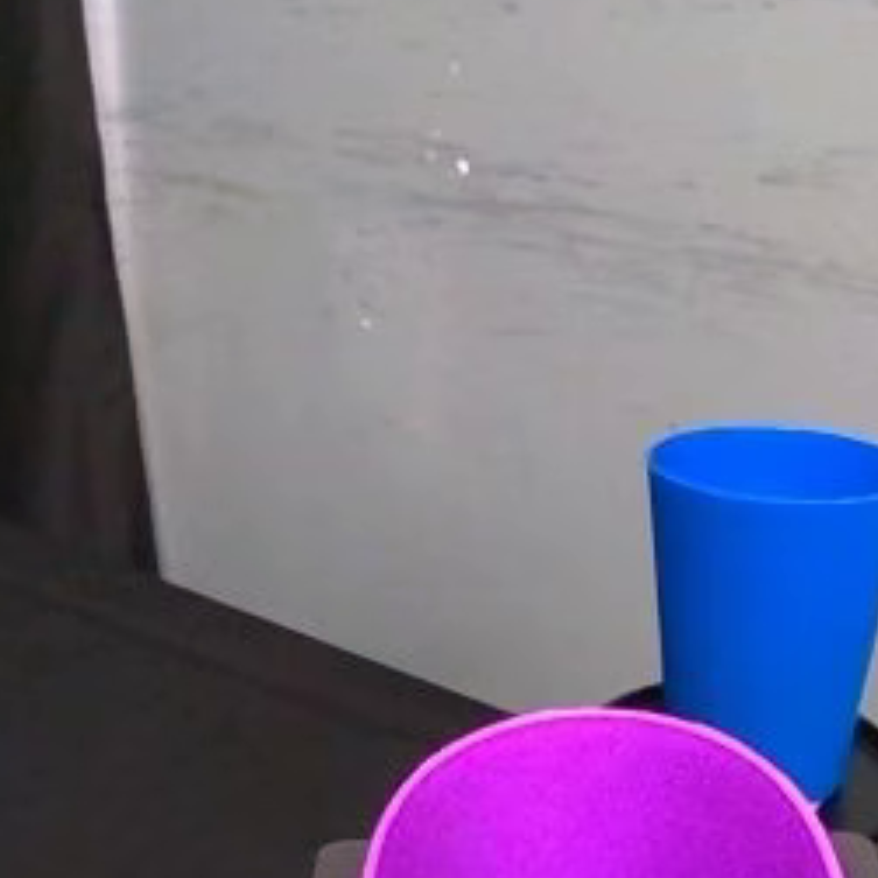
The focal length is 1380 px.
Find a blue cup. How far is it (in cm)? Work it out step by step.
Pixel: (781, 519)
Endpoints: (655, 576), (876, 630)
Size in pixels = √((876 - 655)² + (630 - 576)²) = 228 px
Actual size ≈ 5.2 cm
Distance = focal length × actual size / size in pixels = 1380 × 5.2 / 228 = 31.5 cm
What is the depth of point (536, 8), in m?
0.809
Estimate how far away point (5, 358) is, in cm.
99.8
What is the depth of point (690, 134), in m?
0.765
